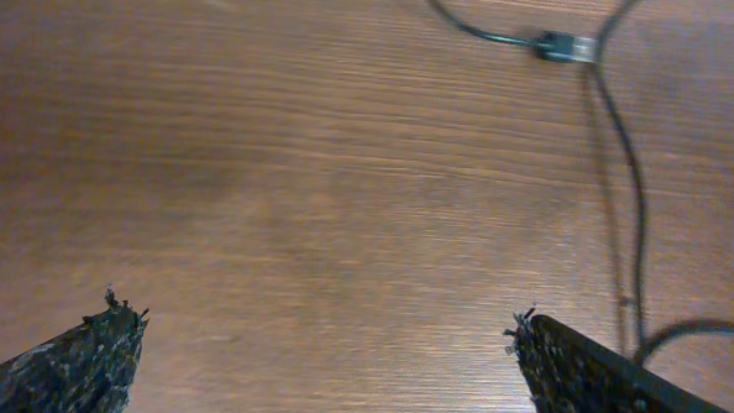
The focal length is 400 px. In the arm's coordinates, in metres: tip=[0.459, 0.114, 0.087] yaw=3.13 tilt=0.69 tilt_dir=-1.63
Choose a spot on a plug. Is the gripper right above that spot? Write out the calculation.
Plug: pixel (562, 47)
Spot straight below the gripper: (329, 310)
Gap right in the image ≈ 0.126 m
Gap up in the image ≈ 0.139 m
Image right, in the arm's axes = (cos(yaw), sin(yaw)) = (cos(3.13), sin(3.13)) = (-1.000, 0.012)
Image up, in the arm's axes = (-sin(yaw), cos(yaw)) = (-0.012, -1.000)
Move = gap right × image right + gap up × image up = 0.126 × (-1.000, 0.012) + 0.139 × (-0.012, -1.000) = (-0.128, -0.137) m
New position = tip + move = (0.459, 0.114) + (-0.128, -0.137) = (0.331, -0.023) m
Distance to move = √((-0.128)² + (-0.137)²) = 0.187 m
Lined up (within 0.02 m)? 0.187 ≥ 0.02, so no
